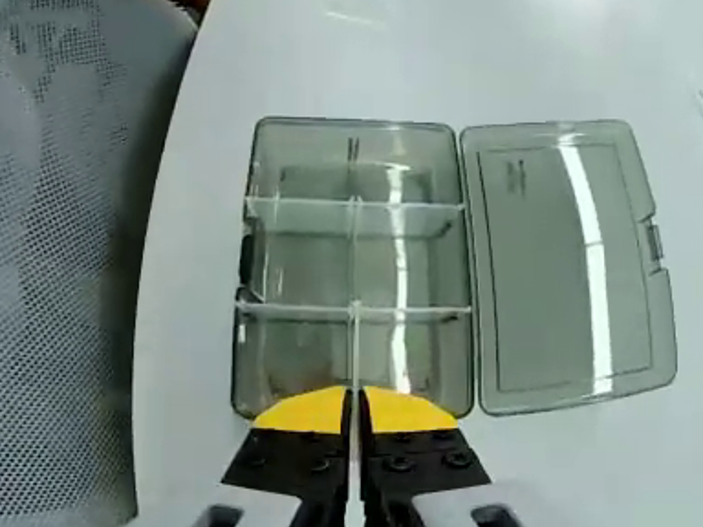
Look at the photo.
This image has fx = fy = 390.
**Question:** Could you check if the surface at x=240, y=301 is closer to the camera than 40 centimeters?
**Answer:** yes

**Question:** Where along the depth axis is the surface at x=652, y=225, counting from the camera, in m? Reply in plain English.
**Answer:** The surface at x=652, y=225 has a depth from the camera of 0.175 meters.

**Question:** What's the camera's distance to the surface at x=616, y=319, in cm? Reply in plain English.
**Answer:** The distance between the lens and the surface at x=616, y=319 is 17.5 centimeters.

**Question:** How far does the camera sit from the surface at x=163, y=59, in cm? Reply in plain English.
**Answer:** The camera is separated from the surface at x=163, y=59 by 26.1 centimeters.

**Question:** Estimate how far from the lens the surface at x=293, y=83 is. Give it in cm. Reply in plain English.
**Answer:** Relative to the camera, the surface at x=293, y=83 sits at a depth of 26.8 centimeters.

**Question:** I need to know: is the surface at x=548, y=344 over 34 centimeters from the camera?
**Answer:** no

